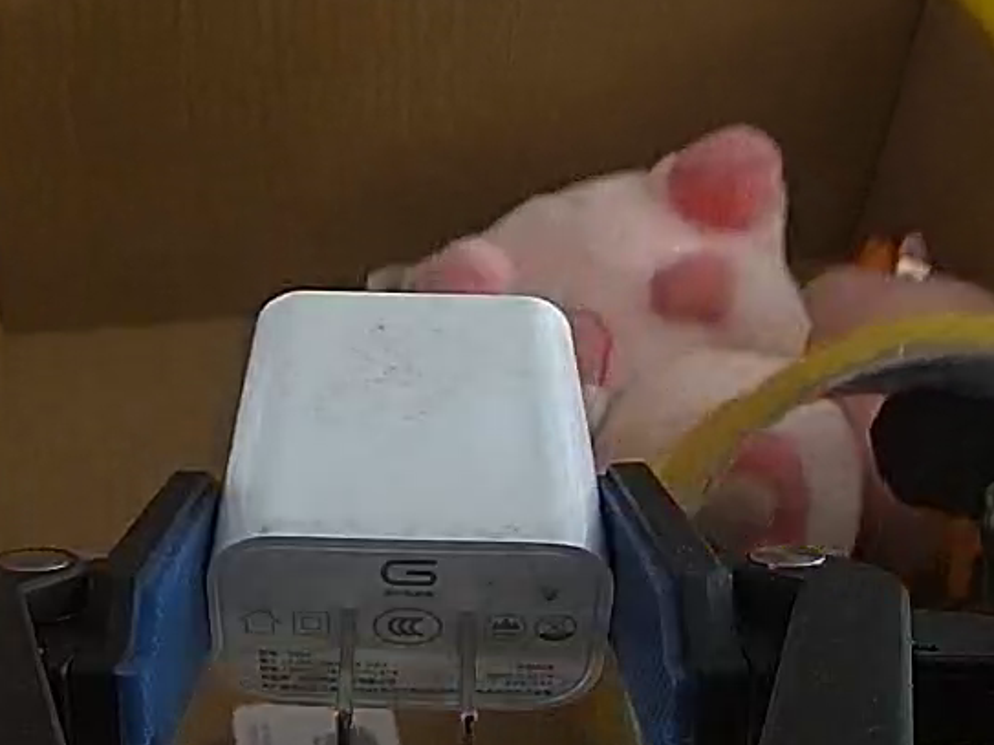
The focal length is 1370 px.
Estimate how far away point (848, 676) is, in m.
0.081
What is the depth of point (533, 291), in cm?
27.0
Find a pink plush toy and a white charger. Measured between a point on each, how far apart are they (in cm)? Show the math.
Pink plush toy: pixel (665, 264), depth ≈ 26.5 cm
White charger: pixel (410, 487), depth ≈ 12.7 cm
Difference across the image ≈ 5.0 cm
Depth difference = 26.5 - 12.7 = 13.8 cm
Straight-line distance = √(difference across the image² + depth difference²) = √(5.0² + 13.8²) = 14.7 cm
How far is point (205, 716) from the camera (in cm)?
25.9
